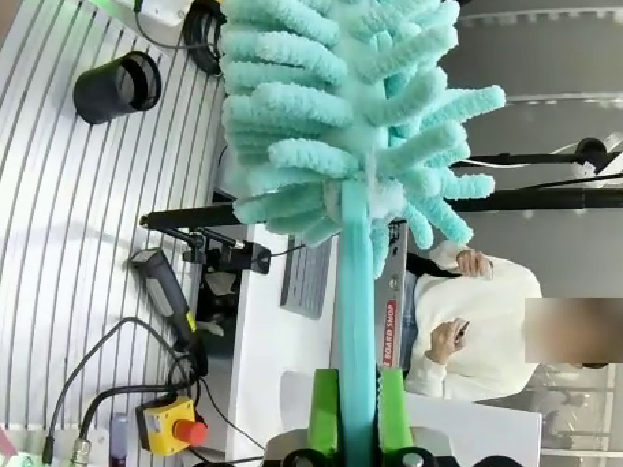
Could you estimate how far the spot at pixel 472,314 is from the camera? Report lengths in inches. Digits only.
58.4
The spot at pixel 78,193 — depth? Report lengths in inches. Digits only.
24.8
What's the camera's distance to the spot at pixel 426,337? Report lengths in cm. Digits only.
153.6
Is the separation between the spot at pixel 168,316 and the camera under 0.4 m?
no
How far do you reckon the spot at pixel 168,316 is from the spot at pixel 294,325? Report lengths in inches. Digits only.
10.1
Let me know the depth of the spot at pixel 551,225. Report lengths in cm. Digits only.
234.6
